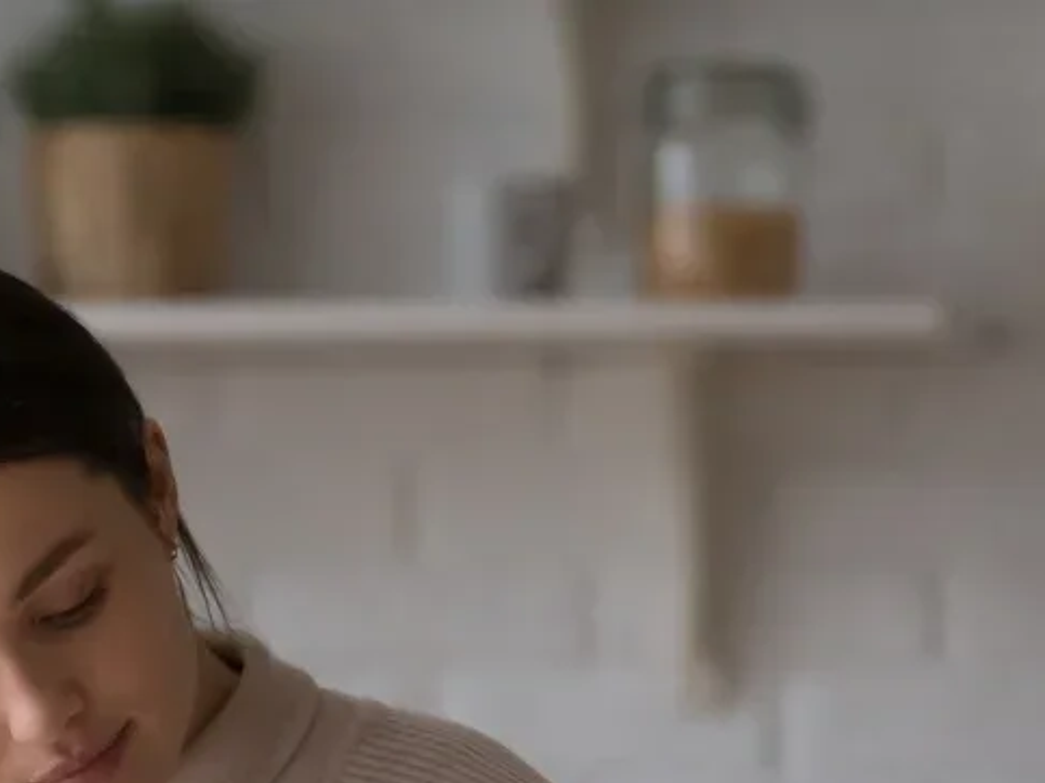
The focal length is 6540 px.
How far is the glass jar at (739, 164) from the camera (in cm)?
495.2
